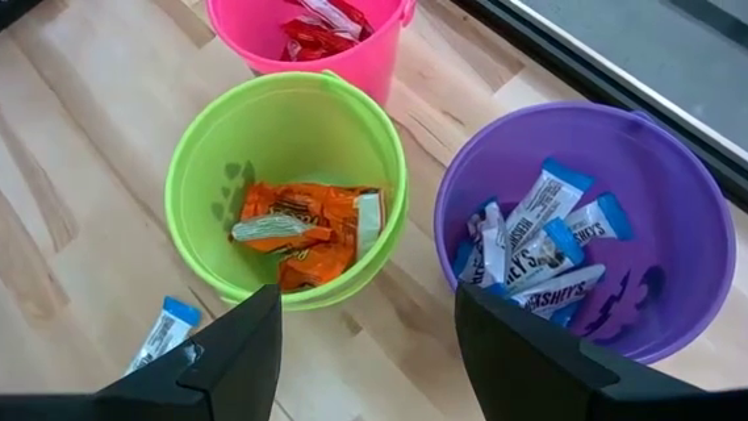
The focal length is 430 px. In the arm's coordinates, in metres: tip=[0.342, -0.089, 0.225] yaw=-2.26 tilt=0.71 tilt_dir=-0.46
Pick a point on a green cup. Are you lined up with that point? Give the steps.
Green cup: pixel (213, 165)
Going straight down, the gripper lands at: (411, 356)
Offset right in the image ≈ -0.127 m
Offset up in the image ≈ 0.124 m
Image right, in the arm's axes = (cos(yaw), sin(yaw)) = (cos(-2.26), sin(-2.26)) = (-0.636, -0.772)
Image up, in the arm's axes = (-sin(yaw), cos(yaw)) = (0.772, -0.636)
Move = offset right × image right + offset up × image up = -0.127 × (-0.636, -0.772) + 0.124 × (0.772, -0.636) = (0.176, 0.019) m
Goal = tip + move = (0.342, -0.089) + (0.176, 0.019) = (0.518, -0.070) m
Distance to move = √(0.176² + 0.019²) = 0.177 m
Lined up (within 0.02 m)? 0.177 ≥ 0.02, so no
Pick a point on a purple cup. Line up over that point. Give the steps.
Purple cup: pixel (539, 250)
Going straight down, the gripper lands at: (411, 356)
Offset right in the image ≈ 0.092 m
Offset up in the image ≈ 0.067 m
Image right, in the arm's axes = (cos(yaw), sin(yaw)) = (cos(-2.26), sin(-2.26)) = (-0.636, -0.772)
Image up, in the arm's axes = (-sin(yaw), cos(yaw)) = (0.772, -0.636)
Move = offset right × image right + offset up × image up = 0.092 × (-0.636, -0.772) + 0.067 × (0.772, -0.636) = (-0.007, -0.114) m
Goal = tip + move = (0.342, -0.089) + (-0.007, -0.114) = (0.335, -0.203) m
Distance to move = √((-0.007)² + (-0.114)²) = 0.114 m
Lined up before the move (within 0.02 m)? 0.114 ≥ 0.02, so no
